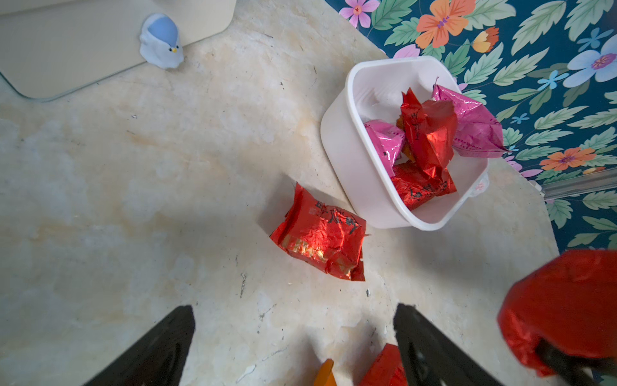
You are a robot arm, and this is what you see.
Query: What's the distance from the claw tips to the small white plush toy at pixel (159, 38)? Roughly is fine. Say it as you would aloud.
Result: Nineteen centimetres.
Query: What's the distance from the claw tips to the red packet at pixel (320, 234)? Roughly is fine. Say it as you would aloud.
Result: Eight centimetres.
